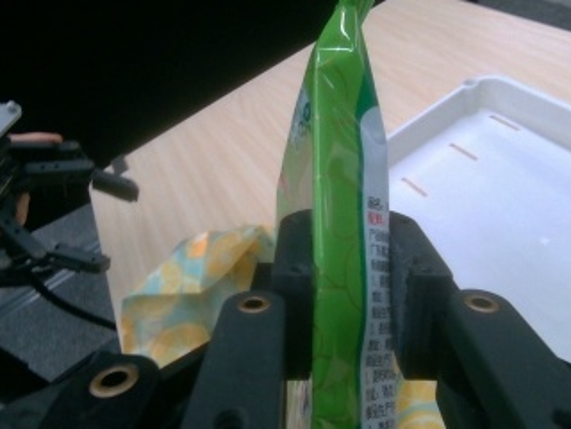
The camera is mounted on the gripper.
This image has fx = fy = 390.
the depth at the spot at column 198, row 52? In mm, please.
Around 708 mm

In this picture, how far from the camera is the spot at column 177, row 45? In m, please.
Around 0.686 m

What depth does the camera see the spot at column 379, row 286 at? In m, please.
Around 0.080 m

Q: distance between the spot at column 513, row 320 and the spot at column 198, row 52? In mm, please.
Around 741 mm

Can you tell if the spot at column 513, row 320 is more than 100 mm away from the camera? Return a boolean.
False

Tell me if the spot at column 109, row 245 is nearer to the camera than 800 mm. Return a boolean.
True

